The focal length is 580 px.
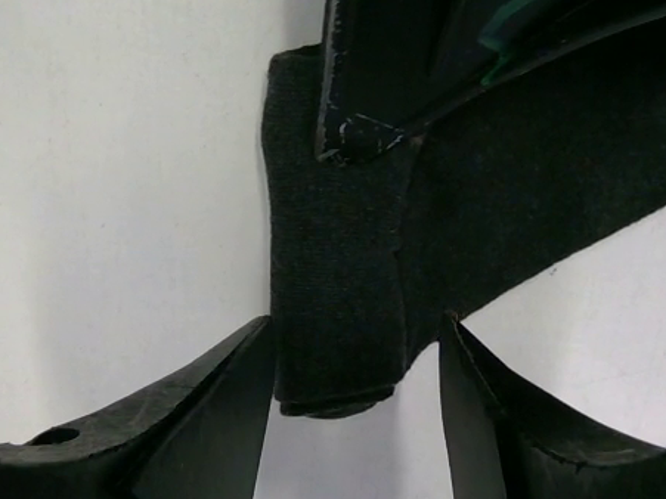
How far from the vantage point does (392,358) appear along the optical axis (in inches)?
6.59

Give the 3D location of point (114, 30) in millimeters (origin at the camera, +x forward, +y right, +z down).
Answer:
(158, -58, -58)

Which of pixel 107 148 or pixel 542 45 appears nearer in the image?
pixel 542 45

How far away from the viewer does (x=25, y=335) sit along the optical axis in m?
0.183

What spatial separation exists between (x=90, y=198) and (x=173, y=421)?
10.6 centimetres

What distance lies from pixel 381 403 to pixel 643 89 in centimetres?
12.7

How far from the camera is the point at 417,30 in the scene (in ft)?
0.380

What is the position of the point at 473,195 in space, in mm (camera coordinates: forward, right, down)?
(173, 42, -16)

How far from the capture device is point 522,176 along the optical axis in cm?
17.1

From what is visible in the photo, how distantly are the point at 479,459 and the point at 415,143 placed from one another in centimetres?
9.8

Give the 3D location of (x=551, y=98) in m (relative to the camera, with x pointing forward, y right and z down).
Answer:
(0.163, 0.063, -0.043)

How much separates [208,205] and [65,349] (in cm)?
6.5

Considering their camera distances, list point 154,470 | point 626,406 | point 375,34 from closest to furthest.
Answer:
1. point 154,470
2. point 375,34
3. point 626,406

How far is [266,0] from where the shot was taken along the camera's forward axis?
0.158 meters

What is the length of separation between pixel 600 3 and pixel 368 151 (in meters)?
0.062

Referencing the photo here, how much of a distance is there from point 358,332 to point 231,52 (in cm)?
8.5

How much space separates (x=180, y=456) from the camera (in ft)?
0.268

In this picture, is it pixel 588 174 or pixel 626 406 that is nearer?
pixel 588 174

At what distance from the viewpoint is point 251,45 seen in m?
0.161

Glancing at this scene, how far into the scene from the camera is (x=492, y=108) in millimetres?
164

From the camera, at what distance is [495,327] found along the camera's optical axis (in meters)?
0.189

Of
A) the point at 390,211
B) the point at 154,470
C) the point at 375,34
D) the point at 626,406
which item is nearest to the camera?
the point at 154,470

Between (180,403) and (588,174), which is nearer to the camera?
(180,403)
